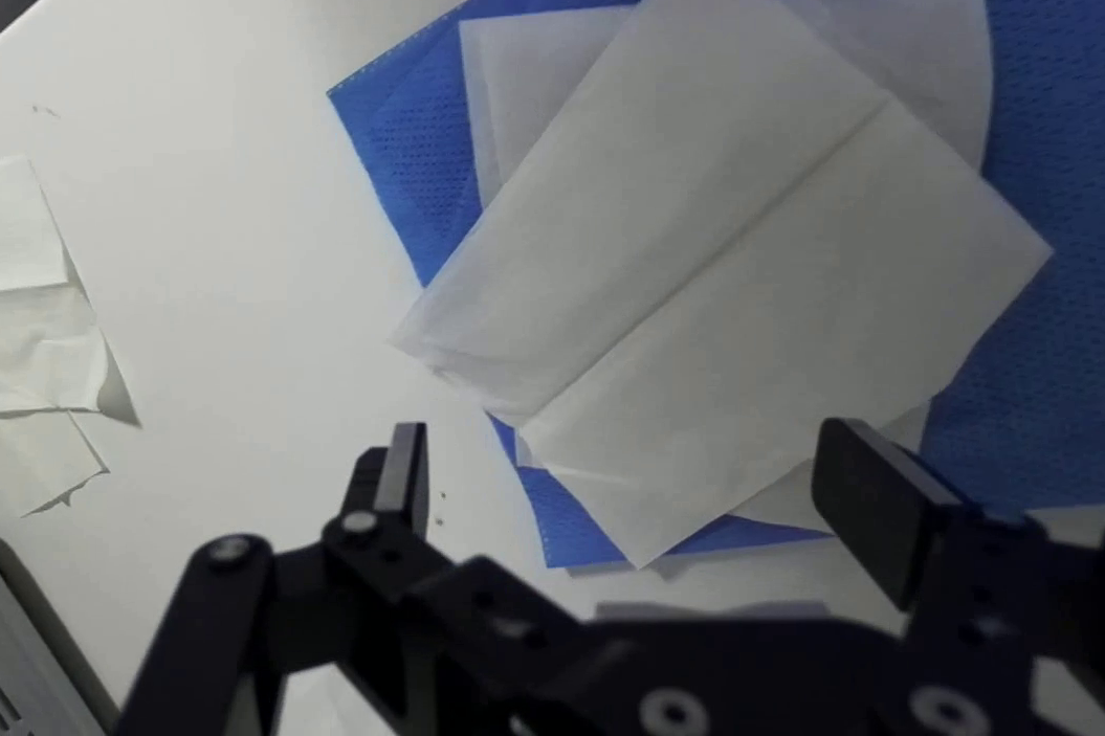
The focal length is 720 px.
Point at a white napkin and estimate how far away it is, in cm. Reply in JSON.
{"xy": [742, 263], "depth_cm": 24.2}
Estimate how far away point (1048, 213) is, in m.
0.216
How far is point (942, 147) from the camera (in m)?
0.205
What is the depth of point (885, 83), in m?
0.206
